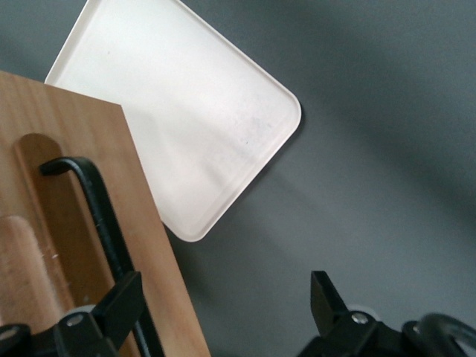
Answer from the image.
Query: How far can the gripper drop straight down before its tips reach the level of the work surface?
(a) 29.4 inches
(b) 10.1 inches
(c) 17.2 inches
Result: b
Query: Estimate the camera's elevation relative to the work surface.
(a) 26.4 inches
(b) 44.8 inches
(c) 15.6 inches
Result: c
